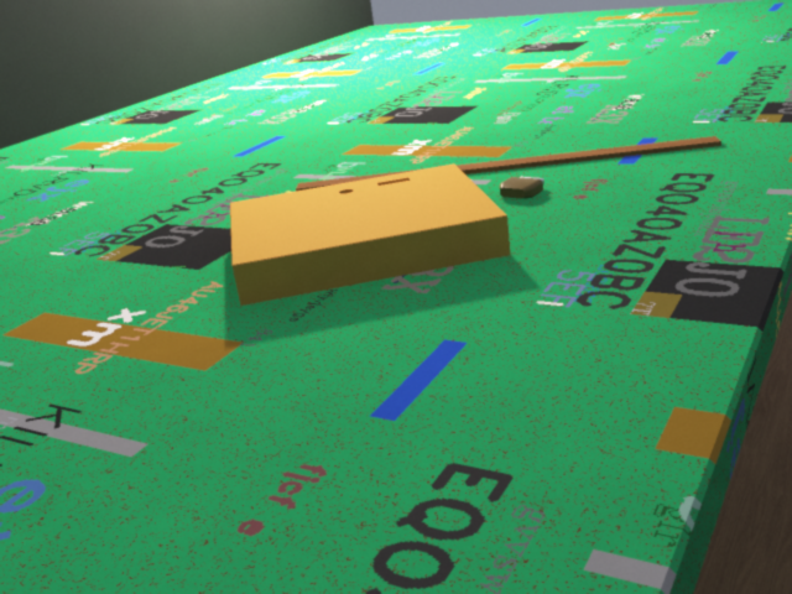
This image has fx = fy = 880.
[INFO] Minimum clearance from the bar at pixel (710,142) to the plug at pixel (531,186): 41 mm
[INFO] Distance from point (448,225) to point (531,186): 112 mm
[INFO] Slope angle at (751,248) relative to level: 0 deg
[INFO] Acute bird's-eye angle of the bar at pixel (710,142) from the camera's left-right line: 2 deg
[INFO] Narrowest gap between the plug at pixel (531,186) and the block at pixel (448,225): 23 mm
